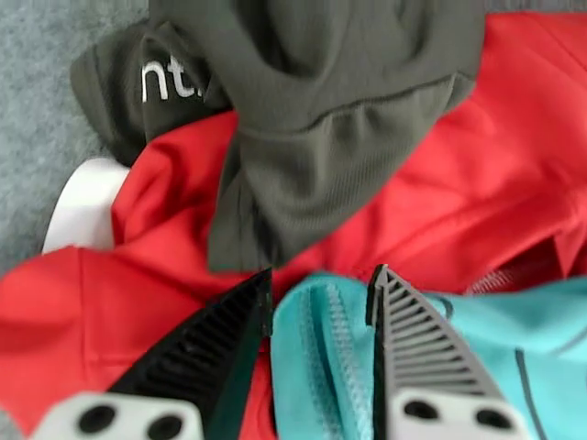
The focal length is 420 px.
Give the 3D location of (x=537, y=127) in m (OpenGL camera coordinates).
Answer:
(0.101, 0.036, -0.169)

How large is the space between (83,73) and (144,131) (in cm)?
3.3

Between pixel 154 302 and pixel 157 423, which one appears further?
pixel 154 302

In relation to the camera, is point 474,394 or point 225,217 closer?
point 474,394

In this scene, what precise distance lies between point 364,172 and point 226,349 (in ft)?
0.259

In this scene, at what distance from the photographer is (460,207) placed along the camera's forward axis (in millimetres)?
167

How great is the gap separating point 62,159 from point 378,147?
0.422 ft

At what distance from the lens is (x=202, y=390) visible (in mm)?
84

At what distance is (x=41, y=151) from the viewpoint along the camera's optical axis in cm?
17.4

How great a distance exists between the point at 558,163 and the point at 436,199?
5.1 centimetres

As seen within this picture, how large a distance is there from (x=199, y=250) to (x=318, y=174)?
0.171ft

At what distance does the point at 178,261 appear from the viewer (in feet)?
0.502

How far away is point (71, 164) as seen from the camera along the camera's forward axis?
175 millimetres

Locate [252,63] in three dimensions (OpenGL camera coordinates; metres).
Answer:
(-0.011, 0.050, -0.136)

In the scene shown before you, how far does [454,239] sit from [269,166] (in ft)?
0.266

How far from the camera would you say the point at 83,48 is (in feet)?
0.565

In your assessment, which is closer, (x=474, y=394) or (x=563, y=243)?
(x=474, y=394)

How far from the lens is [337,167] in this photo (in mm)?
145

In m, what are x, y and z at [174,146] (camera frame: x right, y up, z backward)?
(-0.043, 0.027, -0.162)

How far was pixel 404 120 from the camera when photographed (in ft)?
0.479

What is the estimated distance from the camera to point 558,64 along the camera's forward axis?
164 millimetres
